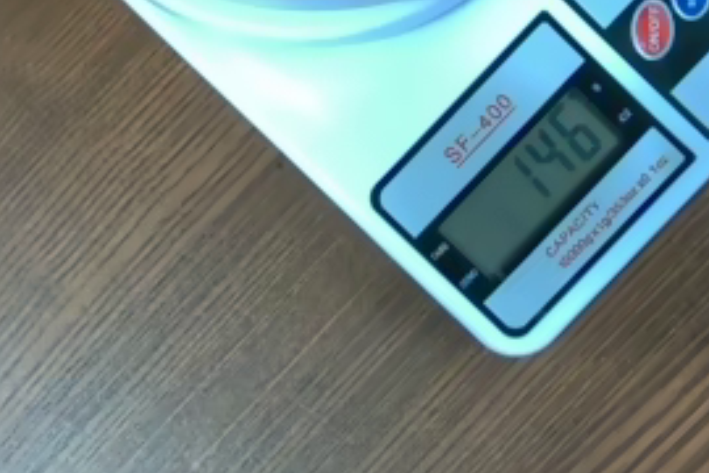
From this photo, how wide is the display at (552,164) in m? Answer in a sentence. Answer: I'd put it at 0.022 m.
